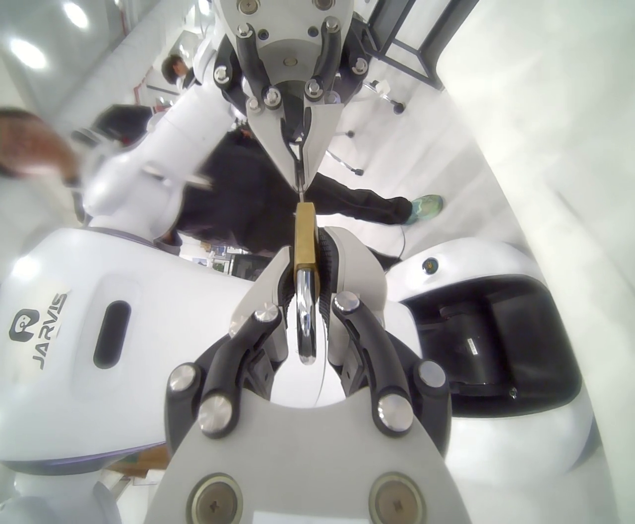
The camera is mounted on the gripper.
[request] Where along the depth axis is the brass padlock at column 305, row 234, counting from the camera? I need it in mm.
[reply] 105 mm or so.
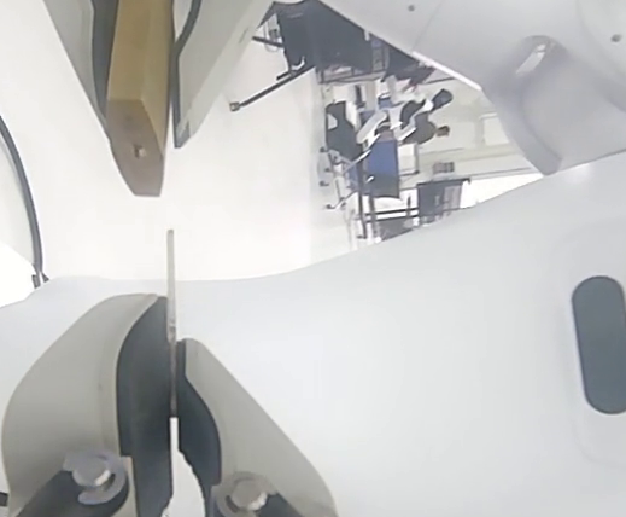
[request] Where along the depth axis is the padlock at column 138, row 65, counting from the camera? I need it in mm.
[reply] 116 mm or so.
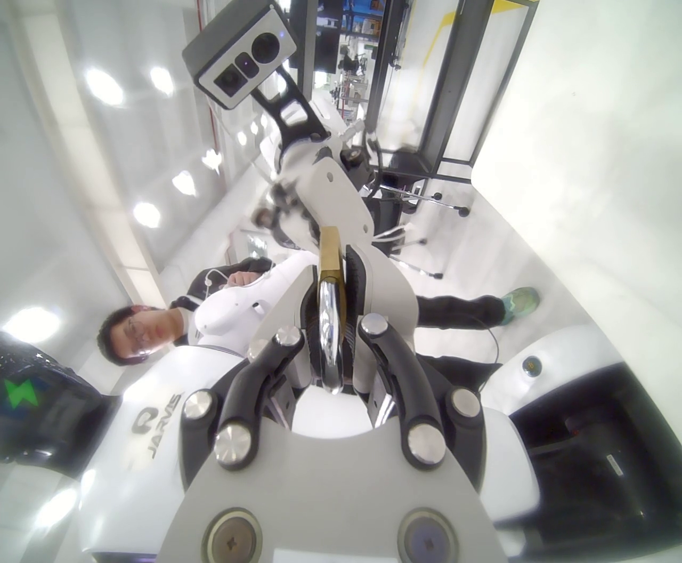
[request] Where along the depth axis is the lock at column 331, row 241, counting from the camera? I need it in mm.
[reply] 119 mm or so.
